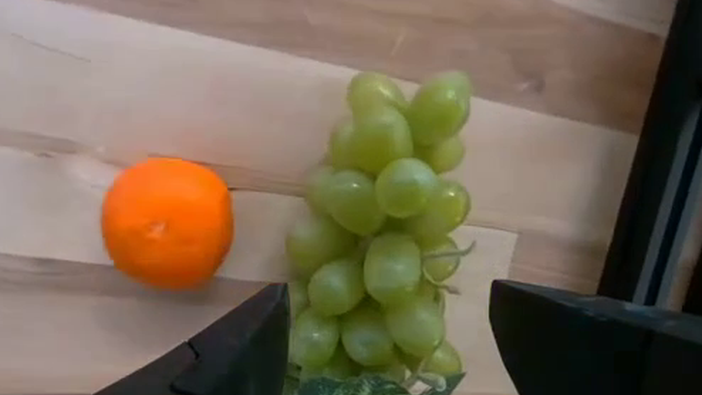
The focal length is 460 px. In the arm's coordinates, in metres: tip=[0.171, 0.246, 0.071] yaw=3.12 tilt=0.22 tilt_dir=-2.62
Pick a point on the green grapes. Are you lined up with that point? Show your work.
Green grapes: at (384, 250)
Spot straight below the gripper: (351, 239)
Error right in the picture: about 0.008 m
Error up in the picture: about -0.002 m
Picture right, in the arm's axes = (cos(yaw), sin(yaw)) = (cos(3.12), sin(3.12)) = (-1.000, 0.022)
Picture up, in the arm's axes = (-sin(yaw), cos(yaw)) = (-0.022, -1.000)
Move = error right * picture right + error up * picture up = 0.008 * (-1.000, 0.022) + (-0.002) * (-0.022, -1.000) = (-0.008, 0.002) m
Goal = tip + move = (0.171, 0.246) + (-0.008, 0.002) = (0.163, 0.248) m
Length of the move = sqrt((-0.008)^2 + 0.002^2) = 0.008 m
Lined up (within 0.02 m)? 0.008 < 0.02, so yes
